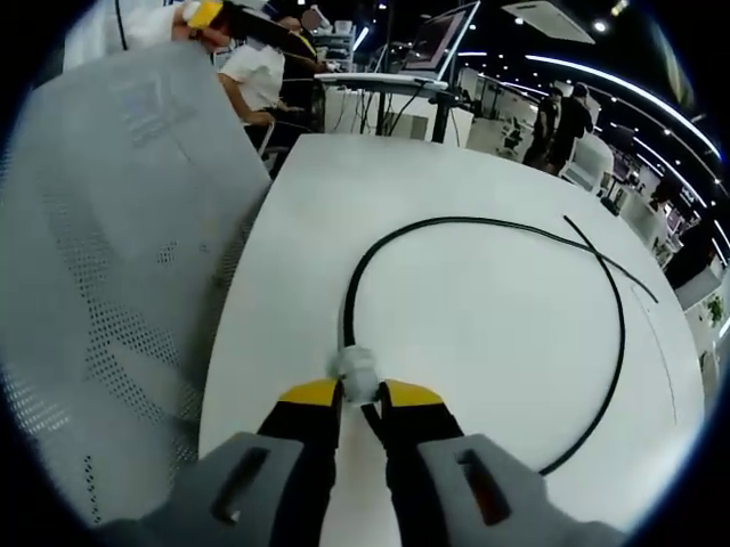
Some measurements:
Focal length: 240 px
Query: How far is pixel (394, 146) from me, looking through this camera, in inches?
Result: Estimated at 16.3 inches.
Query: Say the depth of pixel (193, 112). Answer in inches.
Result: Its depth is about 5.9 inches.
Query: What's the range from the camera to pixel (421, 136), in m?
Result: I'd estimate 1.729 metres.
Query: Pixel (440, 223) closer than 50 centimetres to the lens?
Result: yes
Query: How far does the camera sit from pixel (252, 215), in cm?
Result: Roughly 24.9 centimetres from the viewpoint.
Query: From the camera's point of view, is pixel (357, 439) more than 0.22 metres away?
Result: no
